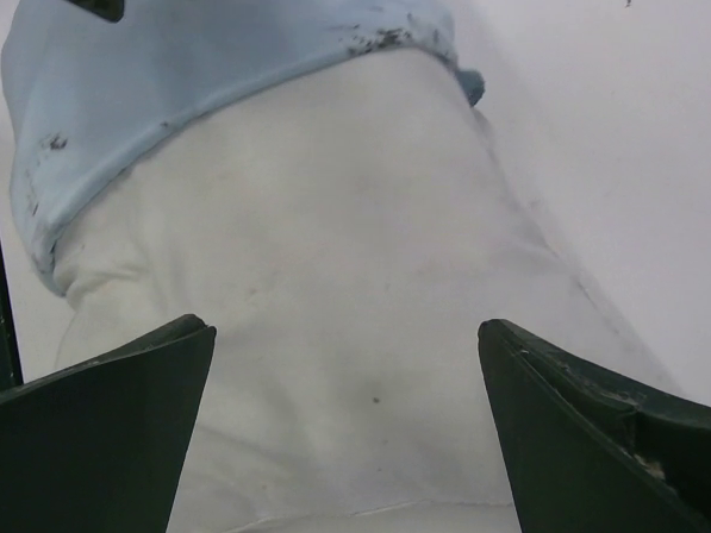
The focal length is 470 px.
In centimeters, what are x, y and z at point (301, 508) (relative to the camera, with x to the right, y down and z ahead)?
(-2.6, 11.6, 22.2)

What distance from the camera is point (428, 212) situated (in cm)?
21.4

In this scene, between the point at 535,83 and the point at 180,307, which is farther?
the point at 535,83

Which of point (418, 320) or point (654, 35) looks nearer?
point (418, 320)

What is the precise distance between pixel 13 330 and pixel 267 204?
0.373 m

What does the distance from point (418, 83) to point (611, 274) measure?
8.18 inches

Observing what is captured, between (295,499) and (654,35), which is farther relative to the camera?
(654,35)

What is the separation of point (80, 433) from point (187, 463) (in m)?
0.170

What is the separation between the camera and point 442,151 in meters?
0.222

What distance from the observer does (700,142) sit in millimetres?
350

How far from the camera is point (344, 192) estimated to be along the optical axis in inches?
8.31

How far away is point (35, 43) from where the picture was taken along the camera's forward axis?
273mm

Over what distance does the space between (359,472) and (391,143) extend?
0.493ft

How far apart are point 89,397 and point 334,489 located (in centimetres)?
15.7

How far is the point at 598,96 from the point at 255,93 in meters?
0.298

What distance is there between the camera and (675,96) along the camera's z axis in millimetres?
366

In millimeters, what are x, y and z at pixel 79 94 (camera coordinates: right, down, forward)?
(-147, -91, 245)

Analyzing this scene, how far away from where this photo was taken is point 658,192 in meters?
0.345

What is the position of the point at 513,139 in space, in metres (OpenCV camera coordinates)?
(0.130, -0.104, 0.383)

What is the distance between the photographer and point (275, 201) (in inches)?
8.30

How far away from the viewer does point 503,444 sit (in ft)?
0.426
